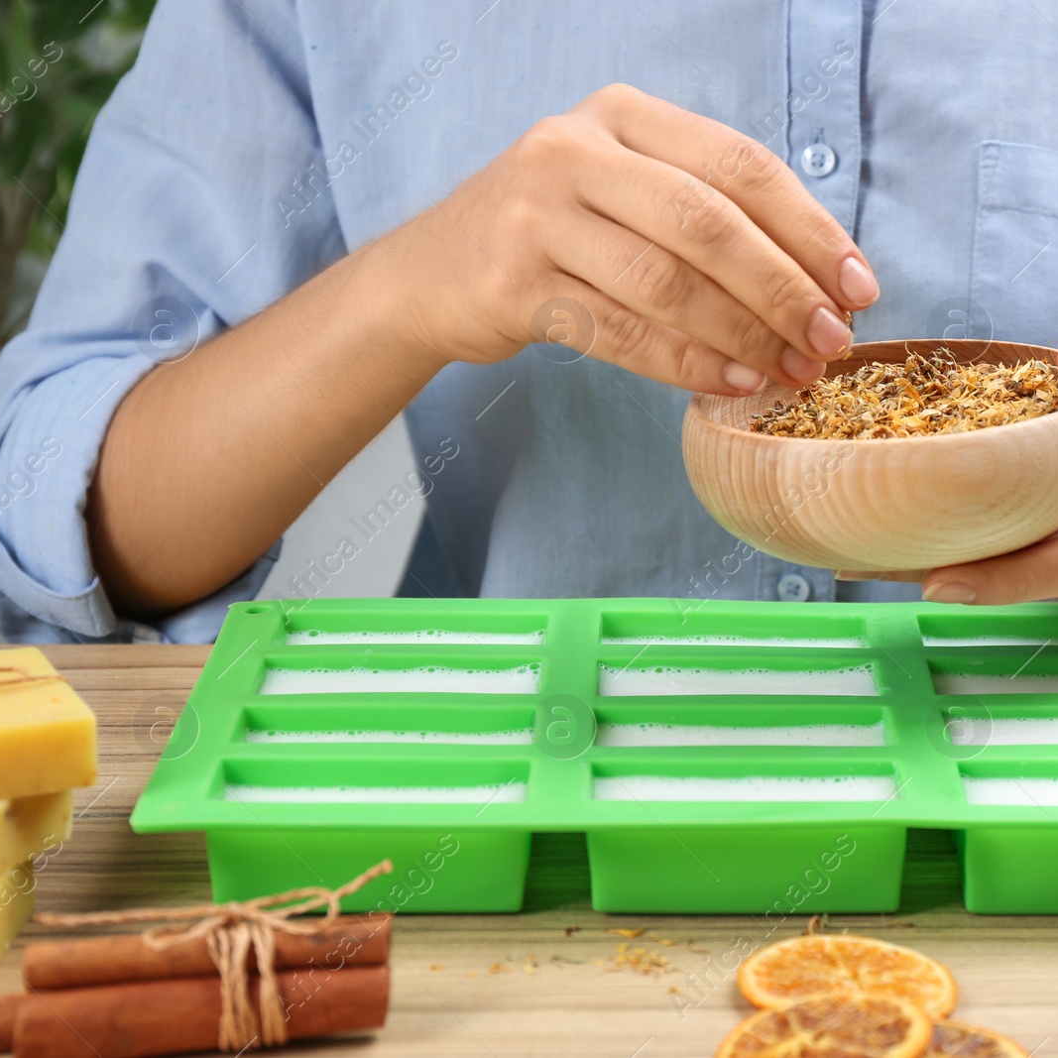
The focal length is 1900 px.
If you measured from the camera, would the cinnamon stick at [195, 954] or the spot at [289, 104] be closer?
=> cinnamon stick at [195, 954]
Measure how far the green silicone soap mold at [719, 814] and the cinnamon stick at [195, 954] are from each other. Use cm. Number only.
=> 11.9
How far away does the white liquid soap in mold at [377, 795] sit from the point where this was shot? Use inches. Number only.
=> 17.9
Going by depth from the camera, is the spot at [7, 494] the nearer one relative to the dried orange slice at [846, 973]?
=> no
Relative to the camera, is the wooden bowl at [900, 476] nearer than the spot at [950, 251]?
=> yes
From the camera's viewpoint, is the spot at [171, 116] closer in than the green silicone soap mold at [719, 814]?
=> no
